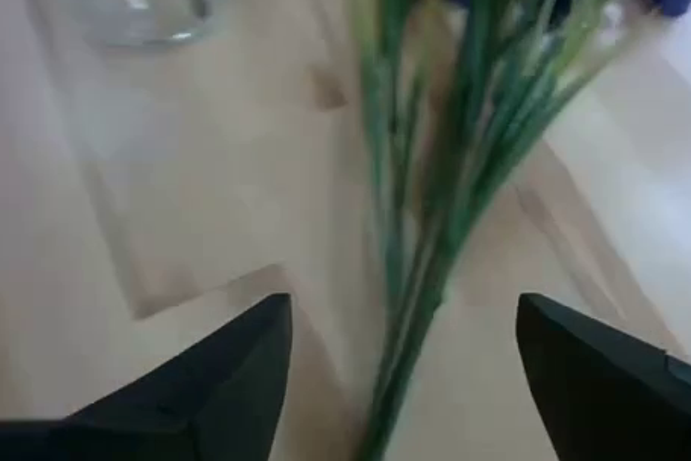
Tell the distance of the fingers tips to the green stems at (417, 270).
~4.4 cm
